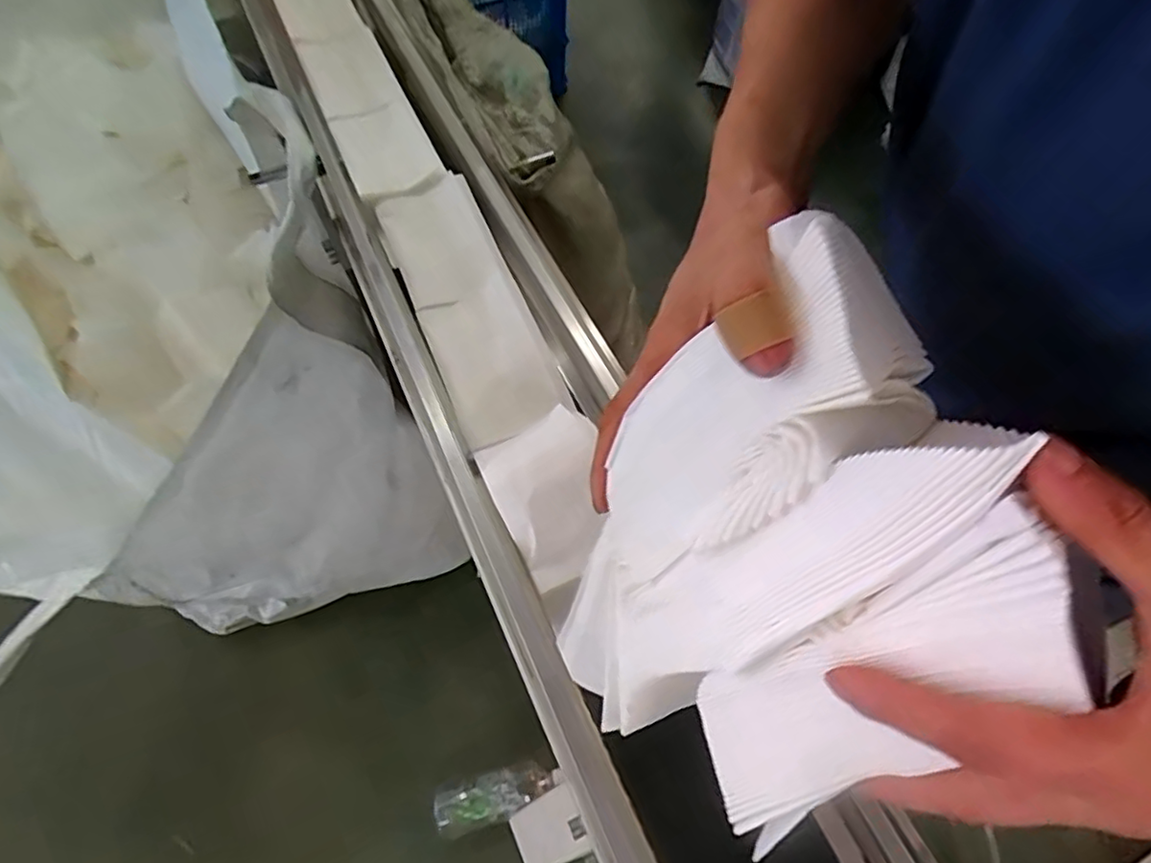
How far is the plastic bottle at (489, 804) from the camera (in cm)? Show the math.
Opposite edges: (434, 817), (559, 773)
True span ≈ 23.5 cm
Span in pixels = sqrt((559 - 434)^2 + (817 - 773)^2) = 133 px
Focal length ≈ 630 px
Distance from the camera = focal length * true span / span in pixels = 630 * 23.5 / 133 = 111.3 cm
